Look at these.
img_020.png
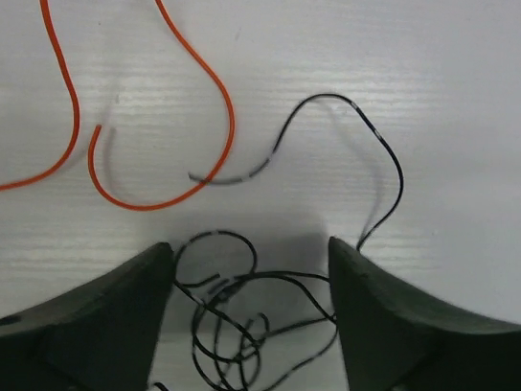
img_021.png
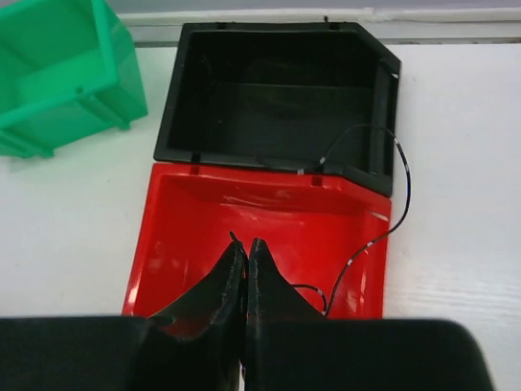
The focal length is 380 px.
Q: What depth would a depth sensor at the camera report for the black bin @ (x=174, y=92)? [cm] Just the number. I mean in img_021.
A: 29.5
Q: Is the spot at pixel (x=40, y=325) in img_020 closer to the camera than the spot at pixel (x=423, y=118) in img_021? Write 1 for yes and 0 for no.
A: 1
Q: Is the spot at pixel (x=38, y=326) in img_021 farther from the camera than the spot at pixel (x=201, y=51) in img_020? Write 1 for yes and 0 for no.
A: 0
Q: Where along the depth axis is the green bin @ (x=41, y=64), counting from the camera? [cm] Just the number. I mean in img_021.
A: 41.3
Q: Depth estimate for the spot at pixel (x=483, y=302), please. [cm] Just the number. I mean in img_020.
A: 17.3
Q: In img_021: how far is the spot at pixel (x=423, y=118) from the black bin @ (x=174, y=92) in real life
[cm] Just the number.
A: 21.4
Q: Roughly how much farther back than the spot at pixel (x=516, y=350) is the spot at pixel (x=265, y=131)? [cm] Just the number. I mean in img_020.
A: 10.9
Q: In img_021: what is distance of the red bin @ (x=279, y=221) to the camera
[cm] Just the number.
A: 33.1
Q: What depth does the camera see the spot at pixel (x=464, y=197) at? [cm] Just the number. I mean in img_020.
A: 16.4
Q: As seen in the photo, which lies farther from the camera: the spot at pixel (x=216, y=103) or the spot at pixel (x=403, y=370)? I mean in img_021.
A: spot at pixel (x=216, y=103)
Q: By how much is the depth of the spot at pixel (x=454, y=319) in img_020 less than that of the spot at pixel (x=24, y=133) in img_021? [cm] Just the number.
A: 27.5
